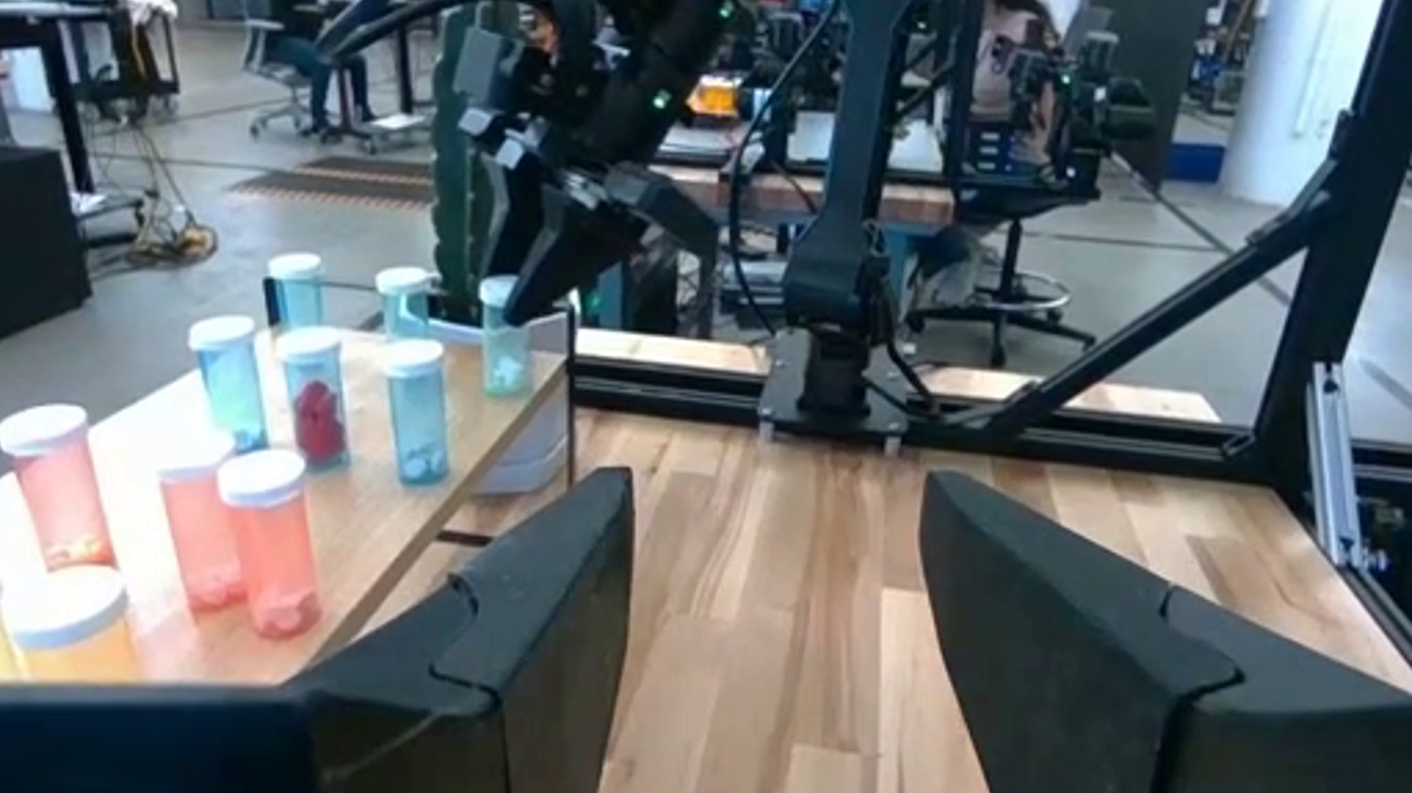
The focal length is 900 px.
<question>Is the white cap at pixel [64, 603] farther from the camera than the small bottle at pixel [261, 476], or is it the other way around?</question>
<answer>the small bottle</answer>
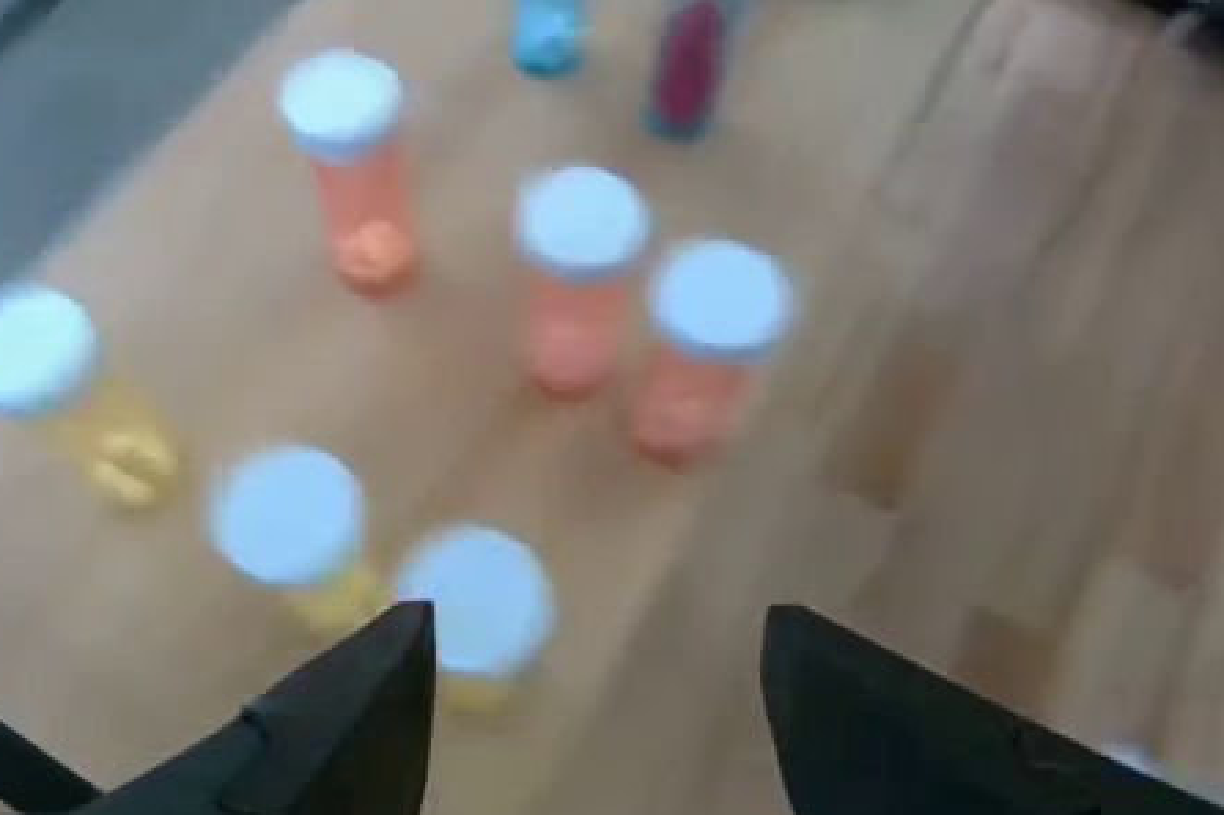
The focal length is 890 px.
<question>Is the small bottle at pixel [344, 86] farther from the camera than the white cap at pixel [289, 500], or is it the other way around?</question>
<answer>the small bottle</answer>
